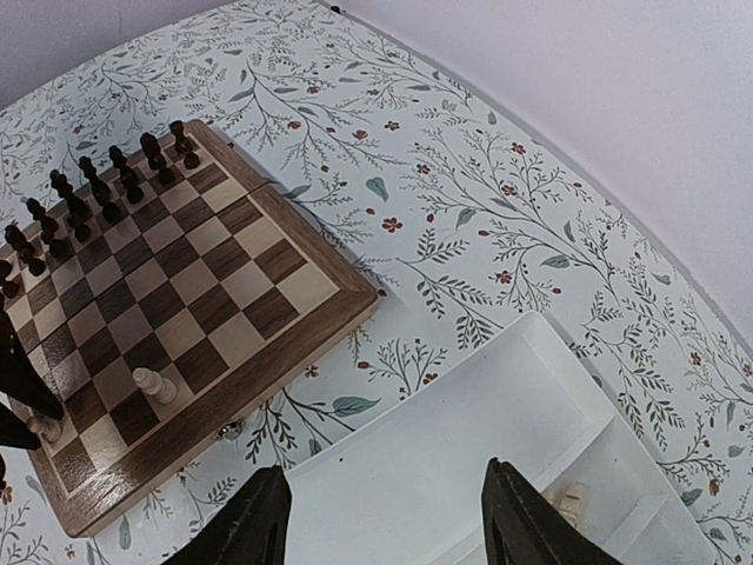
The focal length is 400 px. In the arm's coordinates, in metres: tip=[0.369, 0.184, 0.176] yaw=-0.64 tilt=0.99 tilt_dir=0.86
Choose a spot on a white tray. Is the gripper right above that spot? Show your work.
White tray: pixel (391, 497)
Where the gripper would land: (360, 493)
Gap right in the picture ≈ 0.020 m
Gap up in the picture ≈ -0.003 m
Picture right, in the arm's axes = (cos(yaw), sin(yaw)) = (cos(-0.64), sin(-0.64)) = (0.802, -0.597)
Picture up, in the arm's axes = (-sin(yaw), cos(yaw)) = (0.597, 0.802)
Move = gap right × picture right + gap up × picture up = 0.020 × (0.802, -0.597) + (-0.003) × (0.597, 0.802) = (0.014, -0.014) m
Goal = tip + move = (0.369, 0.184) + (0.014, -0.014) = (0.383, 0.170) m
Length of the move = √(0.014² + (-0.014)²) = 0.01980 m
Lined up (within 0.02 m)? 0.01980 < 0.02, so yes
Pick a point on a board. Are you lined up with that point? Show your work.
Board: pixel (213, 288)
Where the gripper would land: (360, 493)
Gap right in the picture ≈ -0.109 m
Gap up in the picture ≈ 0.136 m
Picture right, in the arm's axes = (cos(yaw), sin(yaw)) = (cos(-0.64), sin(-0.64)) = (0.802, -0.597)
Picture up, in the arm's axes = (-sin(yaw), cos(yaw)) = (0.597, 0.802)
Move = gap right × picture right + gap up × picture up = -0.109 × (0.802, -0.597) + 0.136 × (0.597, 0.802) = (-0.006, 0.174) m
Goal = tip + move = (0.369, 0.184) + (-0.006, 0.174) = (0.363, 0.358) m
Length of the move = √((-0.006)² + 0.174²) = 0.174 m
Lined up (within 0.02 m)? 0.174 ≥ 0.02, so no
